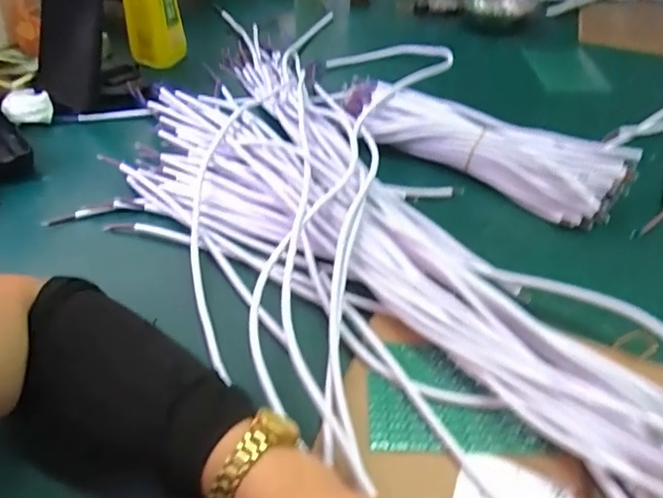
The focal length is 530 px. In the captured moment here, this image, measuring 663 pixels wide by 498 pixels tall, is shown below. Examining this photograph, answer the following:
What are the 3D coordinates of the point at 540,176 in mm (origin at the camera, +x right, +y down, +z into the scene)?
(204, -71, 520)

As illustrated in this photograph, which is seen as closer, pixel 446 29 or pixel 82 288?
pixel 82 288

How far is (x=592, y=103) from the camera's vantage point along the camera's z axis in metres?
0.758

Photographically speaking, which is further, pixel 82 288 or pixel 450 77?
pixel 450 77

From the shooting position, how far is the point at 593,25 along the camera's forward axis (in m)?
0.827

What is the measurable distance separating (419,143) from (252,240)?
20.4 centimetres

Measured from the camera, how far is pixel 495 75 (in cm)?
76.0

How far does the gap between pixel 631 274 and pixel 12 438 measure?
1.668ft

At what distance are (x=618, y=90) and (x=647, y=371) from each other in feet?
1.717

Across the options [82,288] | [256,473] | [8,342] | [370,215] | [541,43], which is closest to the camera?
[256,473]

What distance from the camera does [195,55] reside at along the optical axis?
2.723ft

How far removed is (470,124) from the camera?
1.839 feet

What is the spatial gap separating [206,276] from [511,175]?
0.315 metres

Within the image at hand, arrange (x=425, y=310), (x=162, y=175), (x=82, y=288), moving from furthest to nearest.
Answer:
(x=162, y=175)
(x=425, y=310)
(x=82, y=288)

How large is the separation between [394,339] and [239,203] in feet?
0.644

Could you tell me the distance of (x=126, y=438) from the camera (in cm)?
34.3

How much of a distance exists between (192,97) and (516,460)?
19.57 inches

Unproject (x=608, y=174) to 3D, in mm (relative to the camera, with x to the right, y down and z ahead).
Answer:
(258, -69, 497)

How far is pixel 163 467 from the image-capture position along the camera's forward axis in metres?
0.331

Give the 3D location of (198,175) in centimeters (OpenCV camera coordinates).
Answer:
(-13.1, -7.2, 52.3)

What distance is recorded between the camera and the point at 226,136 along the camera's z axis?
53.9 cm

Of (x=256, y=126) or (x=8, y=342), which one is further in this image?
(x=256, y=126)

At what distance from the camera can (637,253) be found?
1.626ft
